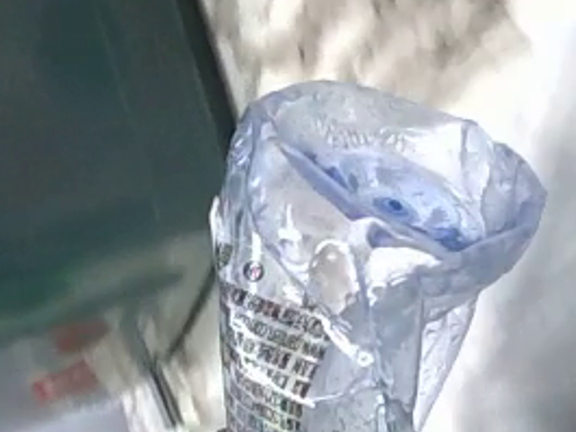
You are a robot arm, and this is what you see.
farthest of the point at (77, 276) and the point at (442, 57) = the point at (77, 276)
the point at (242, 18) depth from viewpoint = 24.5 cm
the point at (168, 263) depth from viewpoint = 26.4 cm
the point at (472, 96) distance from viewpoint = 14.7 cm
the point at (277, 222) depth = 10.8 cm
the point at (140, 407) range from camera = 60.4 cm
